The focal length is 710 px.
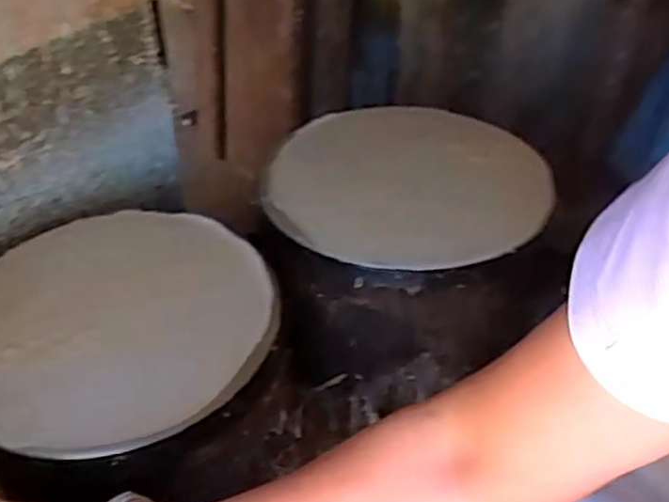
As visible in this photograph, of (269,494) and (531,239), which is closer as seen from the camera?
(269,494)

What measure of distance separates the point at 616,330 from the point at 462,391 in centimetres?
11.9

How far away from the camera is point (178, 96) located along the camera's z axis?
8.897 feet

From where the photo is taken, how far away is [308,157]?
3.283 ft

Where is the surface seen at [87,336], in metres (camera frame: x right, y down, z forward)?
(-0.262, 0.090, 0.719)

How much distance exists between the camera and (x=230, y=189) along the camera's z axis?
2.305 m

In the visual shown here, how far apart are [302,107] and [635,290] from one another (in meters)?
1.812

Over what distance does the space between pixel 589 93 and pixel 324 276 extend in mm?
1191

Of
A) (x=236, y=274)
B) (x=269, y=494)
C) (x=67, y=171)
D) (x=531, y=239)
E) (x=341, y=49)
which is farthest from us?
(x=341, y=49)

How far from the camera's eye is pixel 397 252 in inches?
33.77

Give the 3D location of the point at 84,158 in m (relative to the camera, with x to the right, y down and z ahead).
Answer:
(-0.360, -0.134, 0.994)

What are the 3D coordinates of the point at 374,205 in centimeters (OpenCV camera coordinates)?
(4.8, -5.6, 91.2)

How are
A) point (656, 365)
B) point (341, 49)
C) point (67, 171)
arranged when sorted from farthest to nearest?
1. point (341, 49)
2. point (67, 171)
3. point (656, 365)

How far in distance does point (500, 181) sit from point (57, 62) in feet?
1.949

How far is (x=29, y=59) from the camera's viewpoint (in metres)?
0.876

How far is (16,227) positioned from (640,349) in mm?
885

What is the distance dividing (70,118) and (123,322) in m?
0.363

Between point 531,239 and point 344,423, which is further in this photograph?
point 344,423

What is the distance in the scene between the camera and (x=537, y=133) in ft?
6.032

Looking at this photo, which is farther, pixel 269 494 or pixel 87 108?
pixel 87 108

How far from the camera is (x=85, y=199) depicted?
1030 millimetres

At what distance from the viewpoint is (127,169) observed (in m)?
1.059

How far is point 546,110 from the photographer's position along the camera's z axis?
70.93 inches
